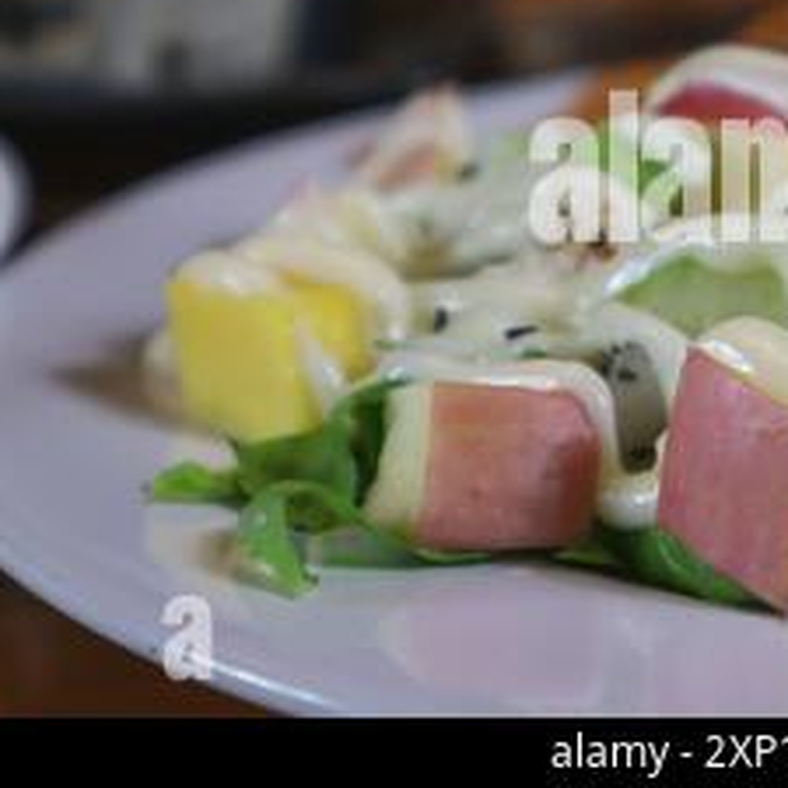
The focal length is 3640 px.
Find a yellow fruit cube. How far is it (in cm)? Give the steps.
Pixel: (260, 351)
Edges: (176, 362), (365, 341)
Apparent span = √((365 − 176)² + (362 − 341)²) = 190 px
Actual span ≈ 2.2 cm
Depth = focal length × actual span / apparent span = 3640 × 2.2 / 190 = 42.1 cm
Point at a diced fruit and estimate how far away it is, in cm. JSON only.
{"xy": [751, 481], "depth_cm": 37.6}
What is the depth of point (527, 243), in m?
0.431
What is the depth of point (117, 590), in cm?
37.9
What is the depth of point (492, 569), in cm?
38.7
